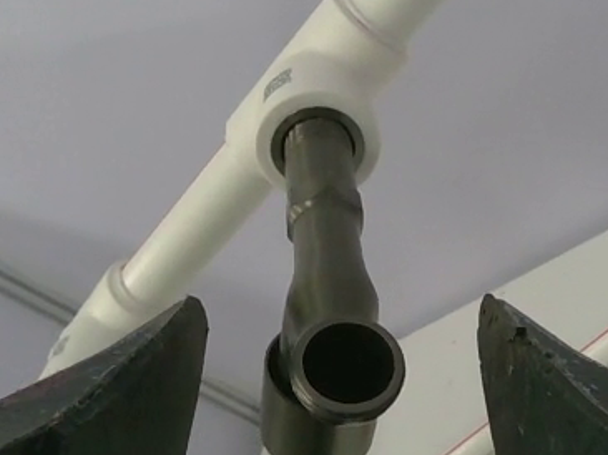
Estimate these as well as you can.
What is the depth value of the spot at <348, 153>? Maybe 18.3 cm.
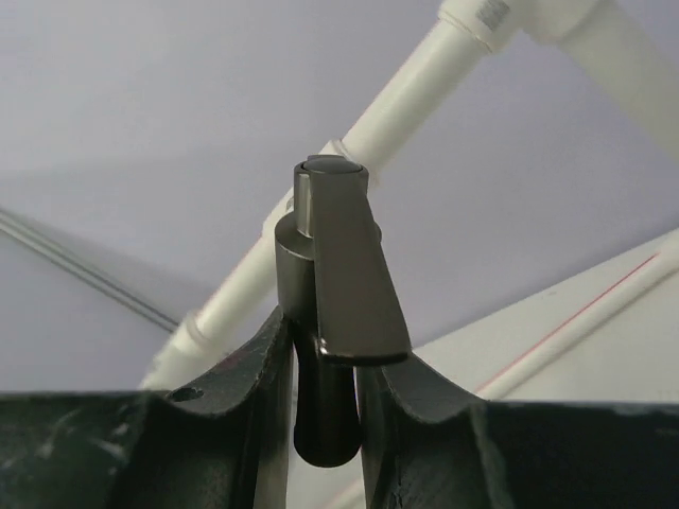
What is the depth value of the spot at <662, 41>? Maybe 37.6 cm.
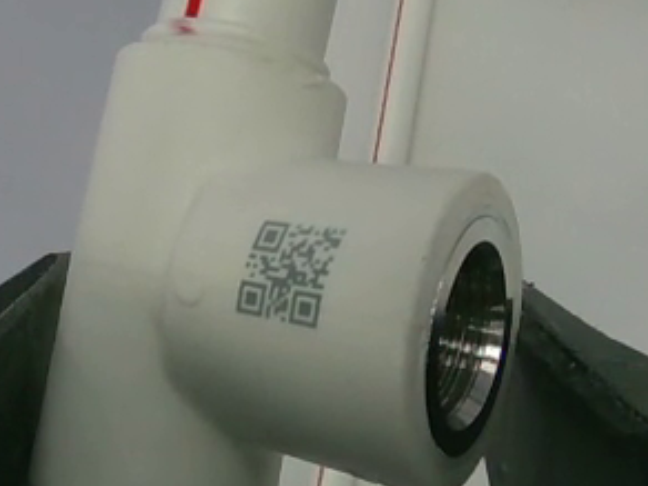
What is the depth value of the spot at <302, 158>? Maybe 11.0 cm.
